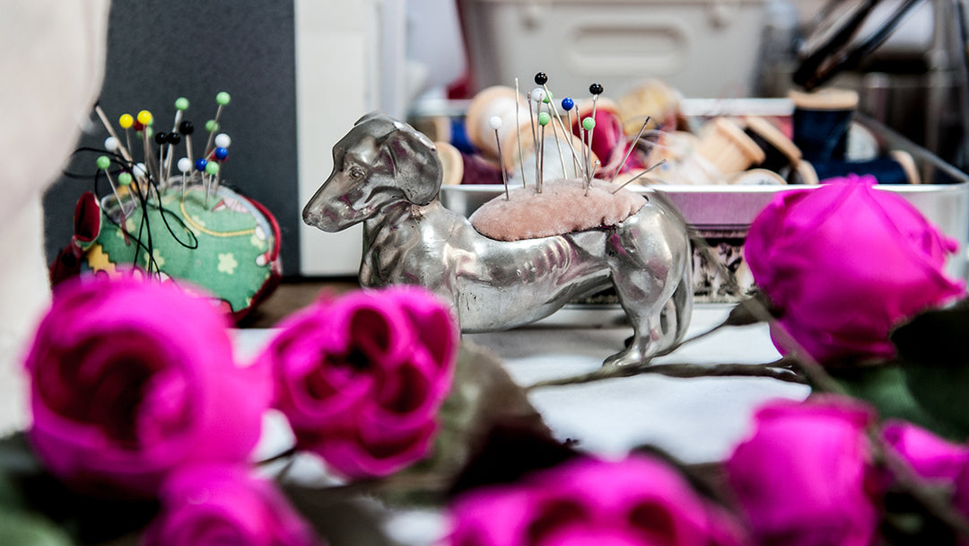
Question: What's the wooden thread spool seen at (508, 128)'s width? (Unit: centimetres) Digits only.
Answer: 2.4

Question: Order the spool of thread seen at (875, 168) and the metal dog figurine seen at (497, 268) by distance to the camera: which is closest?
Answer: metal dog figurine

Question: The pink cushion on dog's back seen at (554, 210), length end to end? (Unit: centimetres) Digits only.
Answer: 4.4

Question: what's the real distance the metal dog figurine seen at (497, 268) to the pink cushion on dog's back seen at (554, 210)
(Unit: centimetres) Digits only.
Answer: 2.1

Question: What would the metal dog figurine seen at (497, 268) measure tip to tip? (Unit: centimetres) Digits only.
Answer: 9.9

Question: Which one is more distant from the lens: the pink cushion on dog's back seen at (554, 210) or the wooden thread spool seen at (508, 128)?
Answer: wooden thread spool

